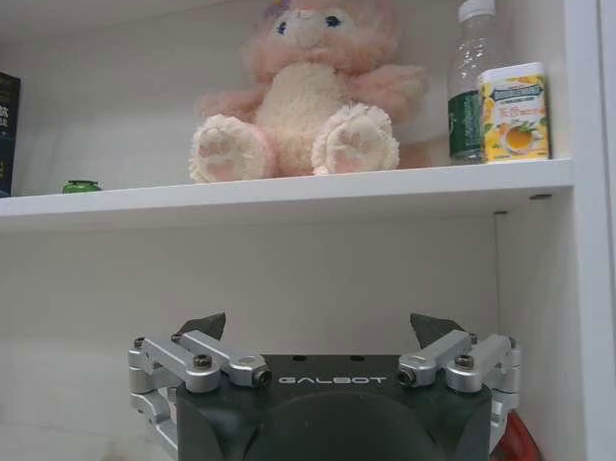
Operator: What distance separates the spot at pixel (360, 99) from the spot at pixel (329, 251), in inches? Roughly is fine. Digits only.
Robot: 8
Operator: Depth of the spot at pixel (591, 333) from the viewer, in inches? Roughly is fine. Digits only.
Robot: 10
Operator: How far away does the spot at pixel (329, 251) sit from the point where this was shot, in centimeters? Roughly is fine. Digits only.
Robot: 54
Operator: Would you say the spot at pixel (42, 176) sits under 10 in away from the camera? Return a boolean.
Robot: false
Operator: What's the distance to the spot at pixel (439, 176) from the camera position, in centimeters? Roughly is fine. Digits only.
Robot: 27
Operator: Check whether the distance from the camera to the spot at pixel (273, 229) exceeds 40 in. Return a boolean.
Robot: false
